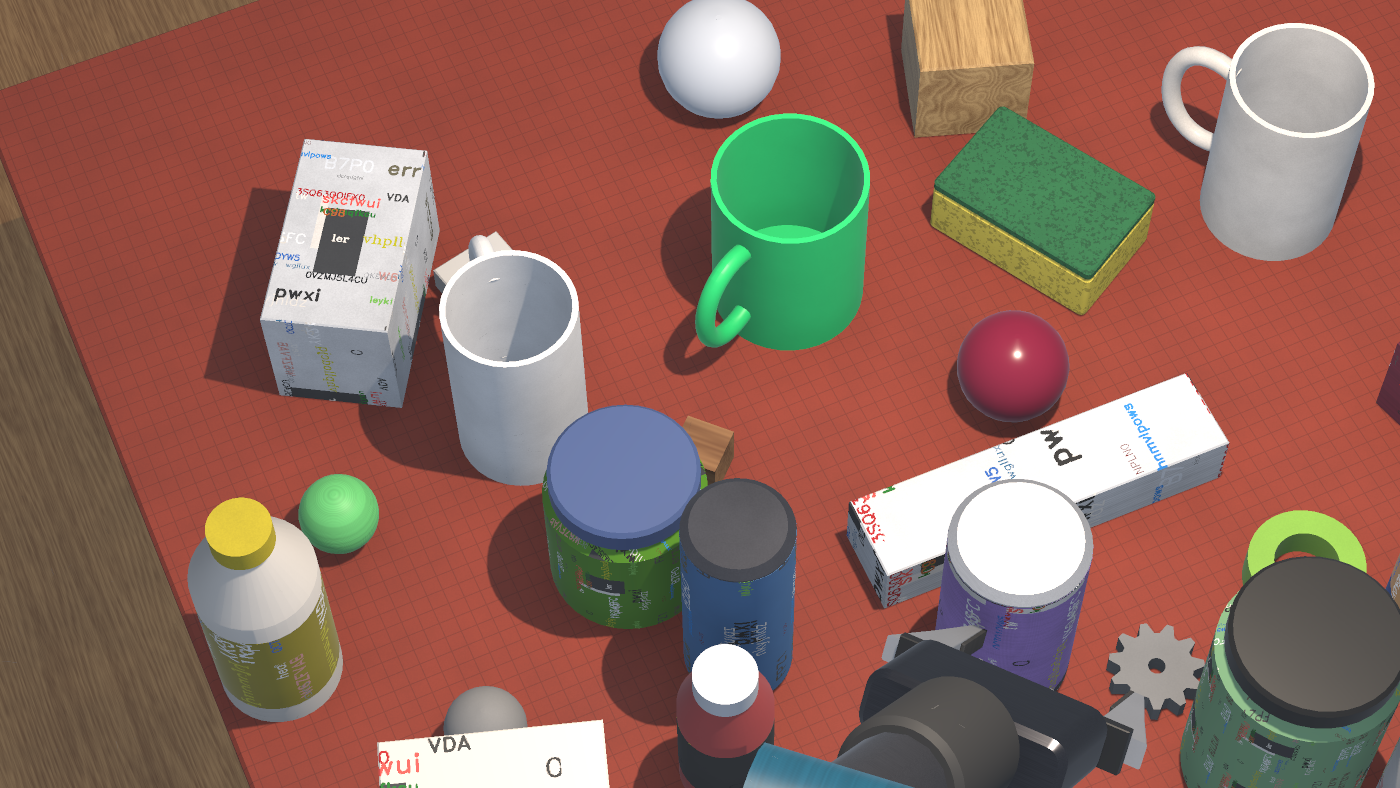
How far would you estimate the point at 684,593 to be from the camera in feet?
4.36

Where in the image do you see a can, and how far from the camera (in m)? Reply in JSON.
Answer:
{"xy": [1018, 576], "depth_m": 1.291}

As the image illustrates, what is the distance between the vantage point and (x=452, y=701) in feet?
4.58

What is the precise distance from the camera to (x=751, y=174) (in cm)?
148.6

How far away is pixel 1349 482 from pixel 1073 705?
11.89 inches

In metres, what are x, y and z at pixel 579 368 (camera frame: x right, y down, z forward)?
(-0.059, -0.012, 1.408)

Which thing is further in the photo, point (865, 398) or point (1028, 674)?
point (865, 398)

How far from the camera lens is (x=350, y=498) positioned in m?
1.41

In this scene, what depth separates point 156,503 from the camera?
57.31 inches

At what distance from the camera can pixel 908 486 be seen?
4.640 ft

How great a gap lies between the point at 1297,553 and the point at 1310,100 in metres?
0.25

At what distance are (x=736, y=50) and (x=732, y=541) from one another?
34.3 cm

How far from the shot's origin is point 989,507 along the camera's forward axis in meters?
1.31

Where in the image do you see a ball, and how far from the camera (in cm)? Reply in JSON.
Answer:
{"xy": [719, 57], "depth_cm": 152.4}

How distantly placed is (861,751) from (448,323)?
37.6 centimetres

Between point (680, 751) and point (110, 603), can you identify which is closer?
point (680, 751)

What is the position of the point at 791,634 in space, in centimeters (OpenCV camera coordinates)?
(4.3, 11.4, 136.8)

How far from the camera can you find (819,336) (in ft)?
4.90

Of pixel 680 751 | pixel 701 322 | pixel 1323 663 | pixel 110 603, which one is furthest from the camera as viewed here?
pixel 110 603
